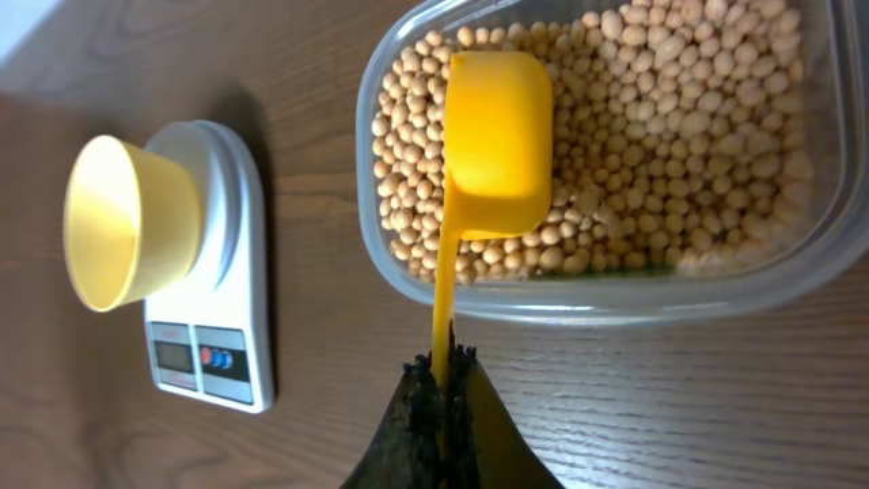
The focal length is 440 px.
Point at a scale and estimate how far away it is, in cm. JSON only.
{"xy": [207, 313], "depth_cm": 33.1}
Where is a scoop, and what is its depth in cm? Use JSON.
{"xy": [498, 88], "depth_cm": 12.4}
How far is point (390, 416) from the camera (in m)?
0.071
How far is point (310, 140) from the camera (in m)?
0.306
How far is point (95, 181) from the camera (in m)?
0.322
